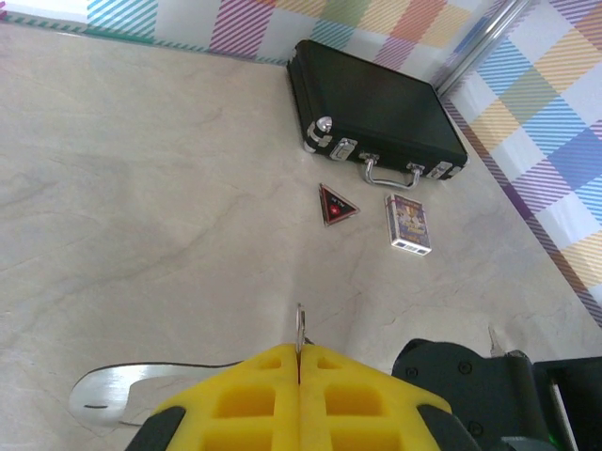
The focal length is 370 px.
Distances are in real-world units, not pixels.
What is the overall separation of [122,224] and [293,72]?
14.98 inches

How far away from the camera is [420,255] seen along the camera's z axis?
539 mm

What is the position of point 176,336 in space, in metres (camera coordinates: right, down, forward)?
(-0.108, 0.100, 0.334)

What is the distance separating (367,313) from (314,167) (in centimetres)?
22.2

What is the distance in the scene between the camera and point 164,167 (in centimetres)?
42.7

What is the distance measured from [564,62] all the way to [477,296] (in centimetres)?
53.3

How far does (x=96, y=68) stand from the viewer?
46.4cm

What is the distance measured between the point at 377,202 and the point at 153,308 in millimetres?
355

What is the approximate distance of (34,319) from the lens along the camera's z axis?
29.4cm

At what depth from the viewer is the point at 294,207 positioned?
48.2 cm

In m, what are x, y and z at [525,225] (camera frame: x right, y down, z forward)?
(0.456, -0.003, 0.727)

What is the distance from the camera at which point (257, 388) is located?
71 mm

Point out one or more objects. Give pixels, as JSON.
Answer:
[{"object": "keyring", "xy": [300, 324]}]

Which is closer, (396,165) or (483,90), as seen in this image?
(396,165)

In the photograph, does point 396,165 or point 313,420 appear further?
point 396,165

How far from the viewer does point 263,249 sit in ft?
1.399

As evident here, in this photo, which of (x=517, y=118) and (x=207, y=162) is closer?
(x=207, y=162)

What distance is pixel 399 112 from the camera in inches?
23.51
